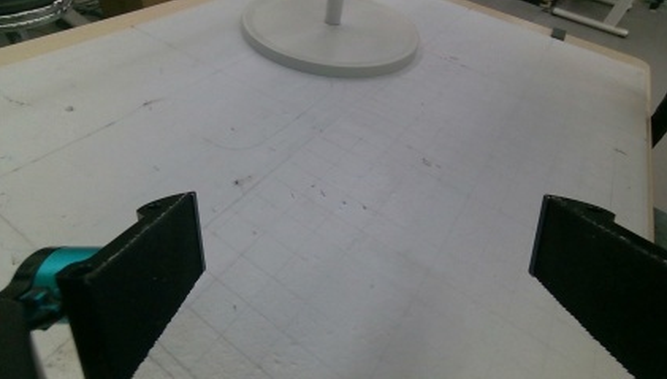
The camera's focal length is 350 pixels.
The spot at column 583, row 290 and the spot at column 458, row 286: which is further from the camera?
spot at column 458, row 286
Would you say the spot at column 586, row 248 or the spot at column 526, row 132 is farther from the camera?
spot at column 526, row 132
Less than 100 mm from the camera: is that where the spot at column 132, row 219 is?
no
